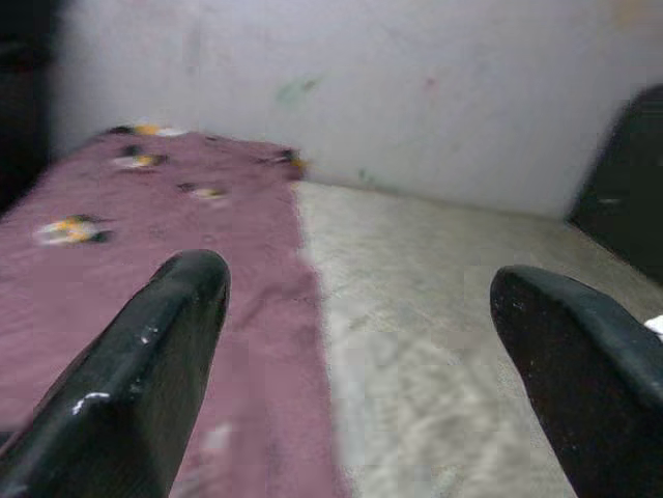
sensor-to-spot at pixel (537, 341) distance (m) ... 0.083
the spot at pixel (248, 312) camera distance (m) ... 0.710
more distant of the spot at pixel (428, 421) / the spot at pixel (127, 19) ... spot at pixel (127, 19)
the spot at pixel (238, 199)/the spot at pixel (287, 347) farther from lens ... spot at pixel (238, 199)
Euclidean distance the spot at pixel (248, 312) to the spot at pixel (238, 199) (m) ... 0.447
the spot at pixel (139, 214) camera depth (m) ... 0.908
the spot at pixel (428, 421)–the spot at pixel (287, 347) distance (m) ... 0.239
